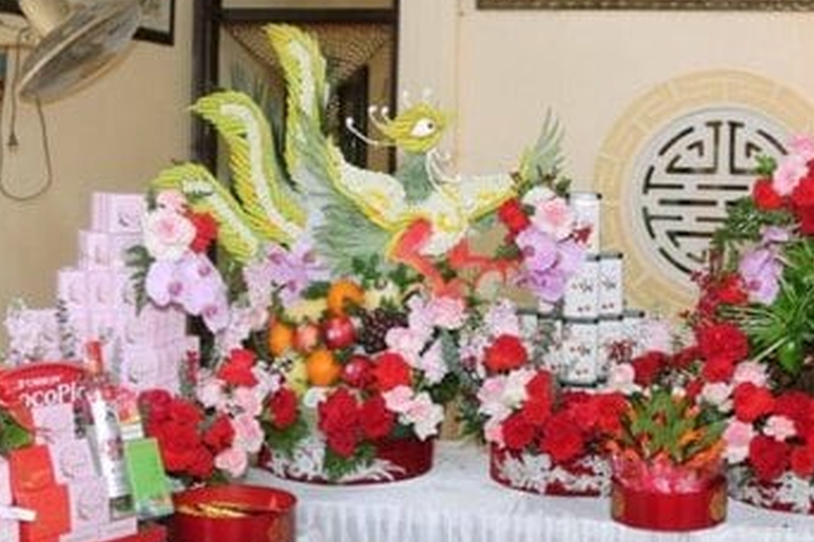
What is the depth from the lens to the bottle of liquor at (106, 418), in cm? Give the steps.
Edge pixels: (92, 342), (117, 516)
True size across the line of sight: about 29.1 cm
Size in the image = sqrt((117 - 92)^2 + (516 - 342)^2) = 176 px
Focal length: about 1510 px
Distance from the camera = focal length * true size / size in the image = 1510 * 29.1 / 176 = 249.7 cm
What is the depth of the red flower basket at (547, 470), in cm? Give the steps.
Edge pixels: (487, 468), (609, 479)
True size across the line of sight: about 24.6 cm
Size in the image = sqrt((609 - 487)^2 + (479 - 468)^2) = 122 px
Distance from the camera = focal length * true size / size in the image = 1510 * 24.6 / 122 = 304.5 cm
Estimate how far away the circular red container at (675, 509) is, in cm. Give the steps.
Edge pixels: (610, 506), (725, 506)
True size across the line of sight: about 21.6 cm
Size in the image = 725 - 610 = 115 px
Distance from the camera = focal length * true size / size in the image = 1510 * 21.6 / 115 = 283.6 cm
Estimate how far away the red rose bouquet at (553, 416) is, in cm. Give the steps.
Edge pixels: (549, 317), (549, 496)
True size across the line of sight: about 35.0 cm
Size in the image = 496 - 317 = 179 px
Distance from the camera = focal length * true size / size in the image = 1510 * 35.0 / 179 = 295.3 cm
